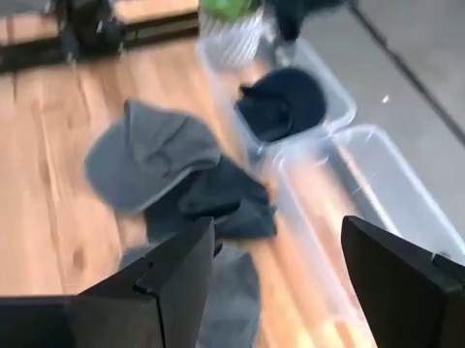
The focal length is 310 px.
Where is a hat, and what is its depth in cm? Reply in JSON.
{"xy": [158, 145], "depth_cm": 58.5}
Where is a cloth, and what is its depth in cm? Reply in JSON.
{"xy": [281, 104], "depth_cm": 58.3}
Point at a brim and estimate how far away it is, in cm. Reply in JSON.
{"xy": [128, 188], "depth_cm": 54.1}
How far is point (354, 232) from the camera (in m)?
0.10
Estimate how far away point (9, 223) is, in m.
0.51
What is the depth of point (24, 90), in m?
0.64
